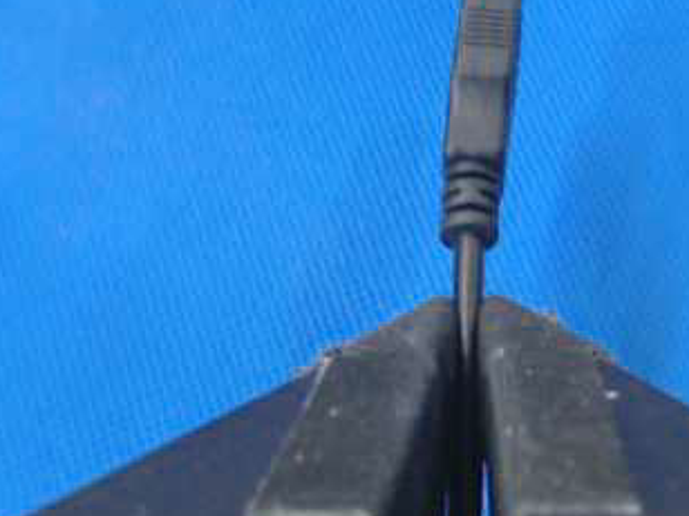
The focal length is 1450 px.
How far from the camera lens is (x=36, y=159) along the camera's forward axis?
0.726ft

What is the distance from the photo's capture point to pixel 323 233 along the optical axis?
0.212 meters

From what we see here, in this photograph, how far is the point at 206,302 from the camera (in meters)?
0.209

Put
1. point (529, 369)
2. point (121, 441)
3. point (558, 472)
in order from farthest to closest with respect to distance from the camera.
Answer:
point (121, 441)
point (529, 369)
point (558, 472)

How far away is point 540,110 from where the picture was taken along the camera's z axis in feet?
0.716

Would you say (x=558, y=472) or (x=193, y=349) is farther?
(x=193, y=349)

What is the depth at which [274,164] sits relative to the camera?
217 millimetres

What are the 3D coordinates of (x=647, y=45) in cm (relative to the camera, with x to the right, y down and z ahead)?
(4.7, -3.3, 22.2)

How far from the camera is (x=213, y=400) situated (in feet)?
0.660

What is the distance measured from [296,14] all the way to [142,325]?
5.6 cm

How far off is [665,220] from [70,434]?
0.089 meters

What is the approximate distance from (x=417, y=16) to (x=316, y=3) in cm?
1.6

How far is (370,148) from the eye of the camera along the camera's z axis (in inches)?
8.56

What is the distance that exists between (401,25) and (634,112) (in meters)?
0.039

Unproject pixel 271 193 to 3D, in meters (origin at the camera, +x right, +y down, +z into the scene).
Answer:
(-0.011, -0.009, 0.215)

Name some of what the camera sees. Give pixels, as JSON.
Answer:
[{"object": "wire", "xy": [482, 101]}]

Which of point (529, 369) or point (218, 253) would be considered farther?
point (218, 253)

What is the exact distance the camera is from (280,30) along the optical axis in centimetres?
22.8
